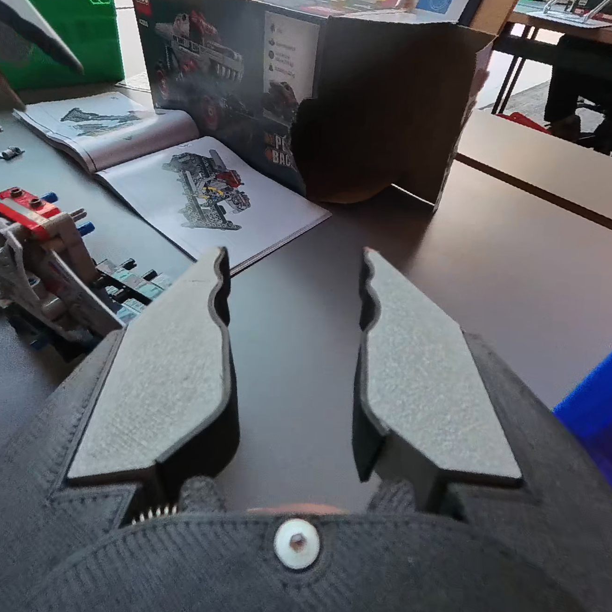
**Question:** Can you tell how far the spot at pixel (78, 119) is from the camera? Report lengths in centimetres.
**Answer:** 41.0 centimetres.

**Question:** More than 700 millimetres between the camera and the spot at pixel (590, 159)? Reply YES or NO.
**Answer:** NO.

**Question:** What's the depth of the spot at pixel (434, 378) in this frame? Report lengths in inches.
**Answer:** 3.2 inches.

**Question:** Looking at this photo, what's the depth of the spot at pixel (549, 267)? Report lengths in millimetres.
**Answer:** 308 millimetres.

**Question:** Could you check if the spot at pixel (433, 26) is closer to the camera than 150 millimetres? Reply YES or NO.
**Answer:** NO.

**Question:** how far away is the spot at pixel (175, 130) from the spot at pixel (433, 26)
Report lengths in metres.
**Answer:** 0.265 metres.

